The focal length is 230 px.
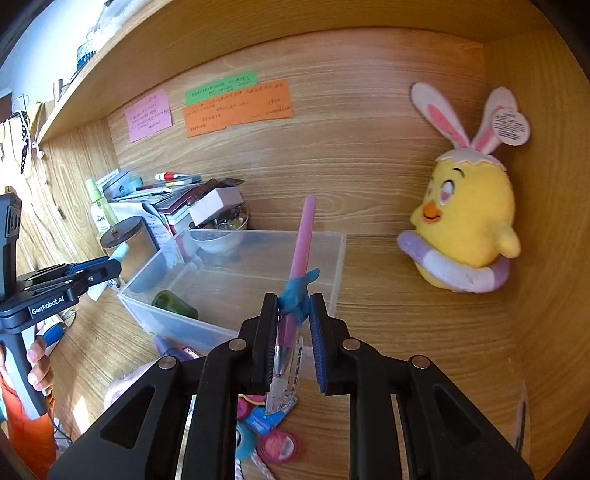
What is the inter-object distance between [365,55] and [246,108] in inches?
8.11

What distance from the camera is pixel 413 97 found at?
234mm

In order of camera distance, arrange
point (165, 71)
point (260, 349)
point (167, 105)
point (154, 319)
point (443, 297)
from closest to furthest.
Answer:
1. point (260, 349)
2. point (154, 319)
3. point (443, 297)
4. point (165, 71)
5. point (167, 105)

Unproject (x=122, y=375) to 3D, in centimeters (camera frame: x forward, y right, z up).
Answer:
(20.4, -22.3, -17.3)

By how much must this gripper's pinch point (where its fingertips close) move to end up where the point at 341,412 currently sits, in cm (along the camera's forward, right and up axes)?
(3.6, 4.6, -11.7)

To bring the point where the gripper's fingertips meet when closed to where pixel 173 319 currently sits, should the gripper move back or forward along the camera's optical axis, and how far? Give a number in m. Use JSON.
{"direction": "forward", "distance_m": 0.070}

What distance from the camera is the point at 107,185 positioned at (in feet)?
1.181

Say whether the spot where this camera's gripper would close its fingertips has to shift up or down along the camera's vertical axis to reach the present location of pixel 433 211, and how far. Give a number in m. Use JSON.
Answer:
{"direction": "up", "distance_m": 0.077}

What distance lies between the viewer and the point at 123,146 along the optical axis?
0.409m

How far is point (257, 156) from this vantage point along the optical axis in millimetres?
364

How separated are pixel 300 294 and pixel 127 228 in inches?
13.10

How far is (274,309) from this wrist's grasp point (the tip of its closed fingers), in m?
0.032

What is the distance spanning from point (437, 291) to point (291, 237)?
0.215 m

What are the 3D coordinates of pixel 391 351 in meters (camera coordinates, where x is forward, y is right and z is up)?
(0.208, 0.108, -0.113)

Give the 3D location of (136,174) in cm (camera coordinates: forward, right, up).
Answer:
(45.0, -37.9, 17.4)

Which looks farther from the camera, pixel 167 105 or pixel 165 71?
pixel 167 105

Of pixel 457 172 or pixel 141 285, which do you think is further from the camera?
pixel 141 285

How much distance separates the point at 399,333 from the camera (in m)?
0.224

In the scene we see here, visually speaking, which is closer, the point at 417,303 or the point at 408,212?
the point at 417,303

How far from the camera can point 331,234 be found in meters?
0.277

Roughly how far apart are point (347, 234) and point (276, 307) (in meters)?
0.322

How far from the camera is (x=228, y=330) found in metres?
0.178

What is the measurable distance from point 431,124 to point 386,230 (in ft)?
0.651

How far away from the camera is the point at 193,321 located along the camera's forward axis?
0.618ft

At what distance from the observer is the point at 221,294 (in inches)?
12.61

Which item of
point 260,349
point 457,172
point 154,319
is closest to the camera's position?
point 260,349

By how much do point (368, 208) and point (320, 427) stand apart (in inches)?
12.79
